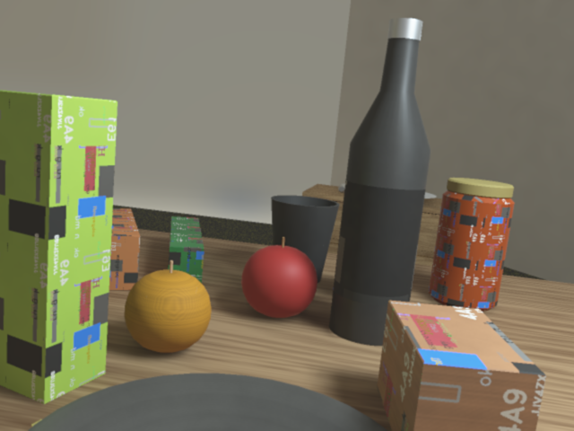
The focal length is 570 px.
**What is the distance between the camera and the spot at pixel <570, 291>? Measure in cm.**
About 81.7 cm.

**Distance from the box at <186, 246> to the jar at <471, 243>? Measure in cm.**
About 32.9 cm.

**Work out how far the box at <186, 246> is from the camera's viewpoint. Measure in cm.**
About 66.3 cm.

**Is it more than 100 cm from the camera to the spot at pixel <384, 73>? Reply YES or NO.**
NO.

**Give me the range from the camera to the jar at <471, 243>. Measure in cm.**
About 66.0 cm.

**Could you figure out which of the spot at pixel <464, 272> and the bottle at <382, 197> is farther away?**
The spot at pixel <464, 272>.

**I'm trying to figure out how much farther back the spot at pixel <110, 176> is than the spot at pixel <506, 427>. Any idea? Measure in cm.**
About 6.1 cm.

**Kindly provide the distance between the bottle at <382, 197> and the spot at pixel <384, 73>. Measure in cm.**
About 11.7 cm.

